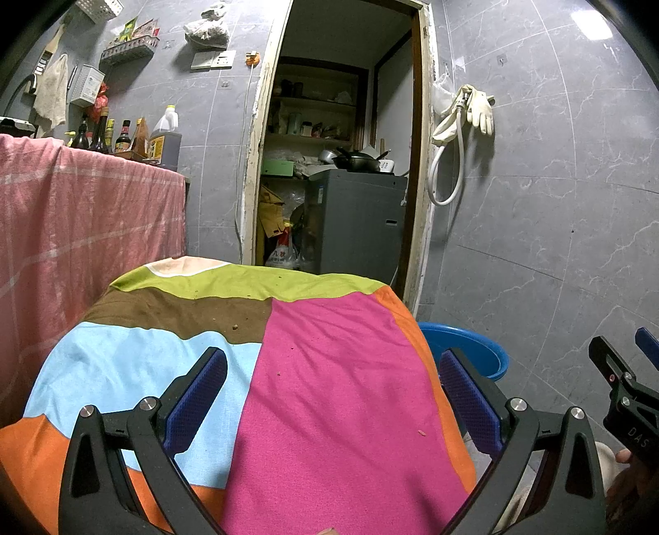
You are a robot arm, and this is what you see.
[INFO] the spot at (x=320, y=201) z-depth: 1.3 meters
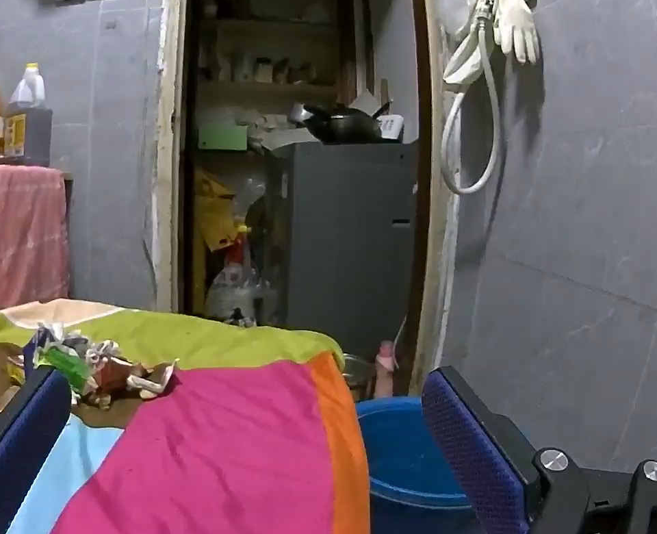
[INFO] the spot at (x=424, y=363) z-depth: 1.2 meters
